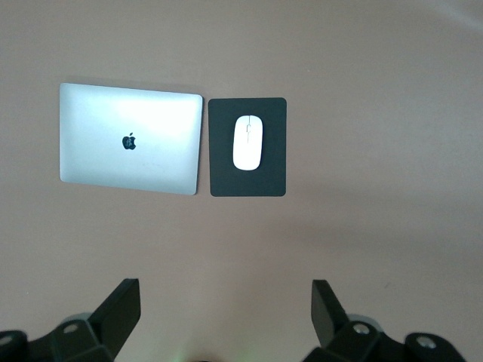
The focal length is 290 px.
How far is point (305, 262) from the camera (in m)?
0.66
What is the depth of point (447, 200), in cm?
63.0
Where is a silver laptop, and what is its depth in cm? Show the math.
Location: (130, 139)
Edges: (59, 132), (199, 145)
Apparent span = √((199 - 59)² + (145 - 132)²) = 141 px
Real span ≈ 31.0 cm
Depth = focal length · real span / apparent span = 290 · 31.0 / 141 = 63.8 cm
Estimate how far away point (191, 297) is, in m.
0.68
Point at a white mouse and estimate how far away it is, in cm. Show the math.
Location: (249, 127)
Edges: (247, 115), (247, 170)
Apparent span = 170 - 115 = 55 px
Real span ≈ 11.3 cm
Depth = focal length · real span / apparent span = 290 · 11.3 / 55 = 59.6 cm
